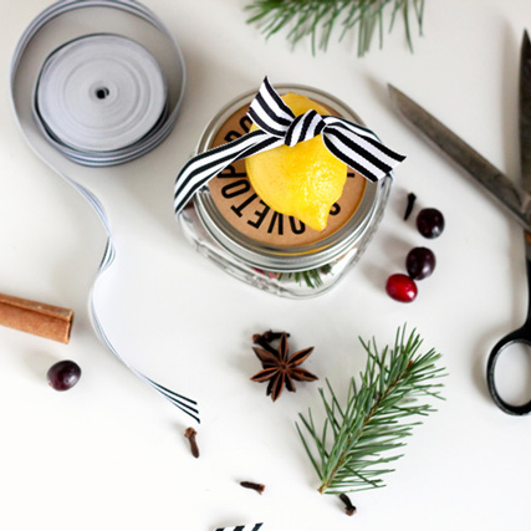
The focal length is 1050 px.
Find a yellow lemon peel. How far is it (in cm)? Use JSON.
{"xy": [299, 173], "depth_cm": 45.6}
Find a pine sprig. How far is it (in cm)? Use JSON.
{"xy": [372, 417], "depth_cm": 52.5}
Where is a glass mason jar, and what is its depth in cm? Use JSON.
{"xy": [272, 231], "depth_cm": 49.5}
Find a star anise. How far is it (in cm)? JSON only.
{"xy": [280, 363], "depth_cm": 53.7}
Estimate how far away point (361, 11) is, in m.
0.555
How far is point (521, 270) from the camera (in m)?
0.549
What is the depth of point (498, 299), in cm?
54.7
